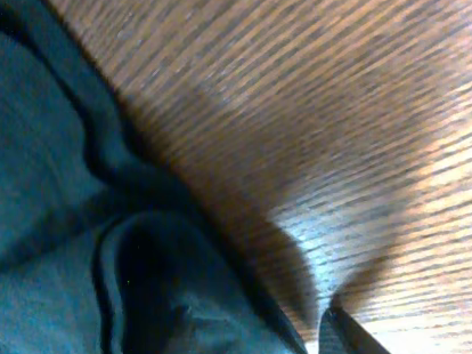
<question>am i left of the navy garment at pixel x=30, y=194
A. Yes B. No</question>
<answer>B</answer>
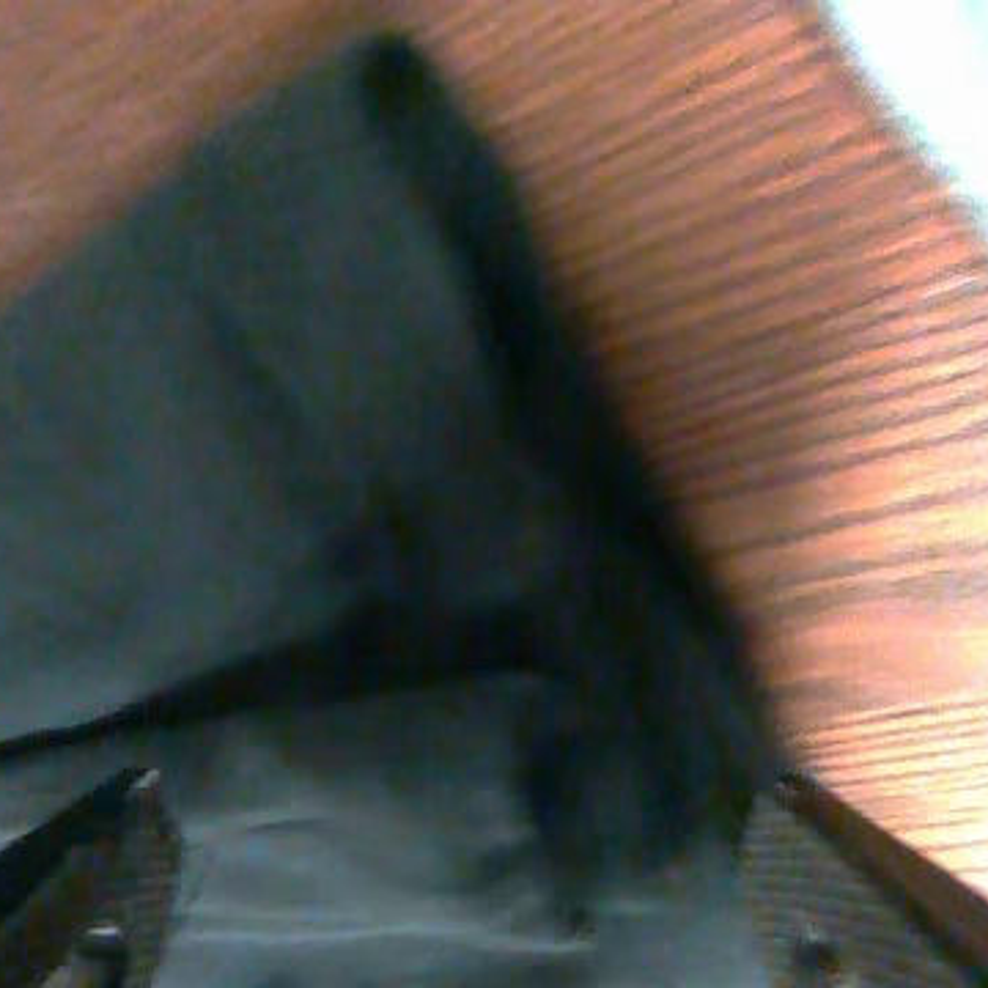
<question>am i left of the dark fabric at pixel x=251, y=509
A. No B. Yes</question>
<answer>A</answer>
